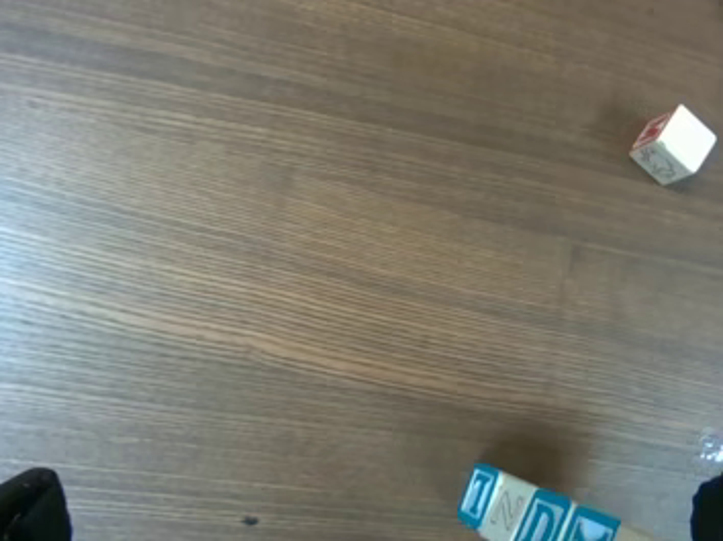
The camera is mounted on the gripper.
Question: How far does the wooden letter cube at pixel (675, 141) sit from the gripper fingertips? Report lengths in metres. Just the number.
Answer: 0.337

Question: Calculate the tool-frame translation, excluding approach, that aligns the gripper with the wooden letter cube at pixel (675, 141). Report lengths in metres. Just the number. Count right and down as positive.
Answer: (0.159, 0.027)

